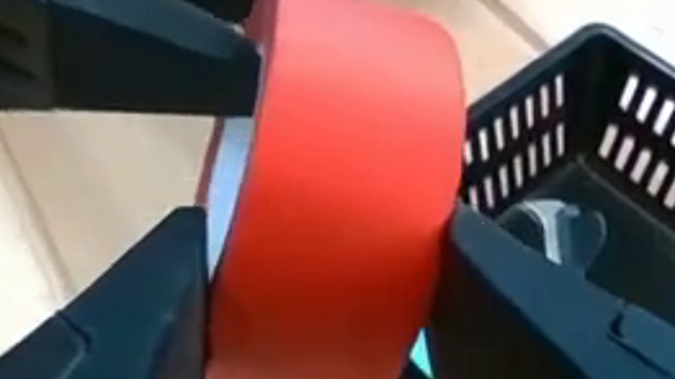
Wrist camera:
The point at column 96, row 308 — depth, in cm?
7.6
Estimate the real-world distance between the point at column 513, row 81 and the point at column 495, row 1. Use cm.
11.0
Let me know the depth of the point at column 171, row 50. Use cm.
11.8
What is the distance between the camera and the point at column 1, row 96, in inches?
5.1
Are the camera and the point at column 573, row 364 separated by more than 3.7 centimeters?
Yes
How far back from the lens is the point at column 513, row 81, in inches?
10.8
